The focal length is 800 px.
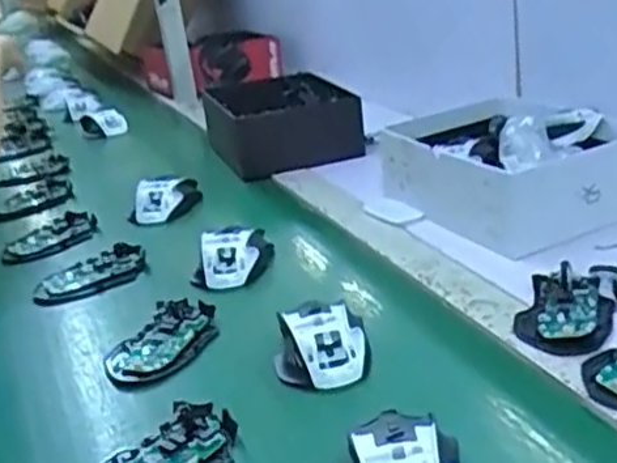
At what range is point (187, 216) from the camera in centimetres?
100.7

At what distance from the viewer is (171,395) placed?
59.9 centimetres

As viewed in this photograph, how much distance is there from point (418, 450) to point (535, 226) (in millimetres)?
371

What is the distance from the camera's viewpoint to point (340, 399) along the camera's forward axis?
59.2 centimetres

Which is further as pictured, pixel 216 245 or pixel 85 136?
pixel 85 136

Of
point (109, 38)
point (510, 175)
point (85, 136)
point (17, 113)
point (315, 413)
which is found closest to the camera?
point (315, 413)

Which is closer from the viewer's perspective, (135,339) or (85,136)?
(135,339)

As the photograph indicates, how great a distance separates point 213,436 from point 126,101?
48.17 inches

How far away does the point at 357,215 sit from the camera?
92.9cm

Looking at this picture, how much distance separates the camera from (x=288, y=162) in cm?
109.5

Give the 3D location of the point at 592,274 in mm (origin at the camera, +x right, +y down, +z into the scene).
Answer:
(249, 37, 691)

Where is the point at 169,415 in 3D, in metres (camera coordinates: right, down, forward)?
(-0.098, 0.129, 0.567)

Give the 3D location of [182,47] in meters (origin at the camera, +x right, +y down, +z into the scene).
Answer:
(-0.238, -0.348, 1.527)

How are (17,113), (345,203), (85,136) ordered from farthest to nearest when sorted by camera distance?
(17,113), (85,136), (345,203)

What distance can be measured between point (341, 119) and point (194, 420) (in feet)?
2.074

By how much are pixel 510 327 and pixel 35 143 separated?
985 mm

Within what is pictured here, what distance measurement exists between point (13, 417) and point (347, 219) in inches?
16.76

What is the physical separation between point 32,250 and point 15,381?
0.277 m

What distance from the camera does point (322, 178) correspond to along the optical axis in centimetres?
108.6

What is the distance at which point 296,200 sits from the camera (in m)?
1.003

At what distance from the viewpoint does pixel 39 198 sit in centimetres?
110.1

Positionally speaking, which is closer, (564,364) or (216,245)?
(564,364)

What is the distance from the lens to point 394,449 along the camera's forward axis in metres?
0.477
